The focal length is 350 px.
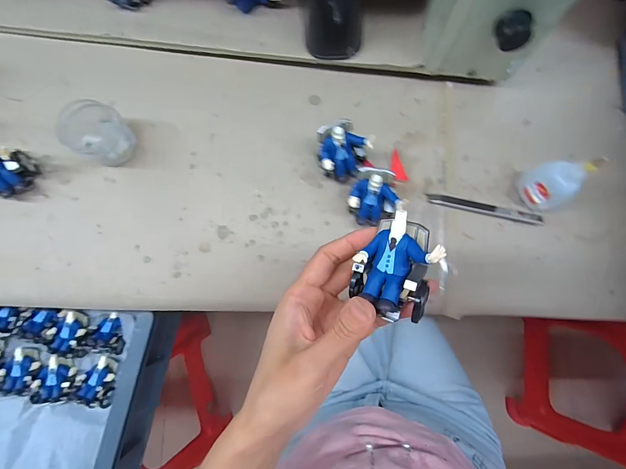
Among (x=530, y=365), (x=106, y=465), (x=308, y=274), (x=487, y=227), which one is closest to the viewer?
(x=308, y=274)

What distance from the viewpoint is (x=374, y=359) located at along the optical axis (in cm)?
49.0

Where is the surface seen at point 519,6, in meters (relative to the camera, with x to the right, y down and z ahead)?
(0.179, -0.197, 0.290)

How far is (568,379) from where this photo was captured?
1.08 meters

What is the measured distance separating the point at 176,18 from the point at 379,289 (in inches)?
15.13

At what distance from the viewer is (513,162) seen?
38.1 centimetres

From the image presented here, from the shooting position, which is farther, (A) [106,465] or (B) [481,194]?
(A) [106,465]

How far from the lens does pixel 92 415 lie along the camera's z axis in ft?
1.72

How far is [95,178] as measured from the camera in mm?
389

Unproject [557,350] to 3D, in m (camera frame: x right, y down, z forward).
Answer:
(0.797, 0.378, 1.086)

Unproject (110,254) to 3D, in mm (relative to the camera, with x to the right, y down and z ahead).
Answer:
(-202, 20, 377)

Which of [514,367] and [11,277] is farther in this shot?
[514,367]

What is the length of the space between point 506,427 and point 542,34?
1418 millimetres

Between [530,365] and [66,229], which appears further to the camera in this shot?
[530,365]

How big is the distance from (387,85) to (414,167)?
0.10m

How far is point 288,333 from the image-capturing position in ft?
0.73

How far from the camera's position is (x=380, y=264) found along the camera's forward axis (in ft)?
0.71

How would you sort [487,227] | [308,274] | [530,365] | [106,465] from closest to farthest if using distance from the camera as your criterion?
[308,274] → [487,227] → [106,465] → [530,365]

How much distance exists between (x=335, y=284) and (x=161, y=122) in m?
0.28

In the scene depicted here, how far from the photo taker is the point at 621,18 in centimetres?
40.9

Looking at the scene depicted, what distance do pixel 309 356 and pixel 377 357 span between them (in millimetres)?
323

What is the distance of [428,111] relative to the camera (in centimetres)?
39.3

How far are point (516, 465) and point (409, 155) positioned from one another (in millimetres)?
1401
